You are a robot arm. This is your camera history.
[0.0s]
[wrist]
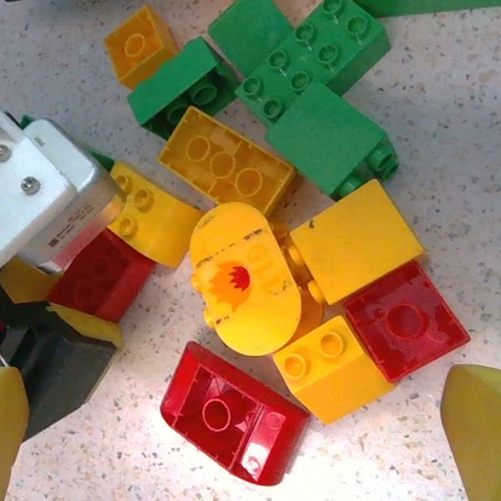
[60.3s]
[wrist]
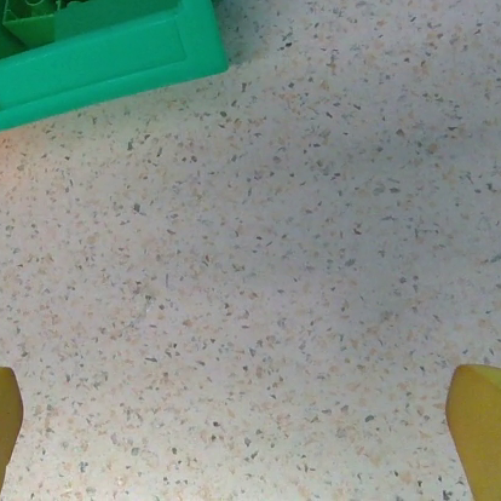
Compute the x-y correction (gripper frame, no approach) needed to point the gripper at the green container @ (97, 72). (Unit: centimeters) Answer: 5.4 cm left and 3.9 cm up
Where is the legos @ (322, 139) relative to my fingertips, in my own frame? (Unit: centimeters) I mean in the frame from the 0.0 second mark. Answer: 3.6 cm right, 1.7 cm up and 11.0 cm forward
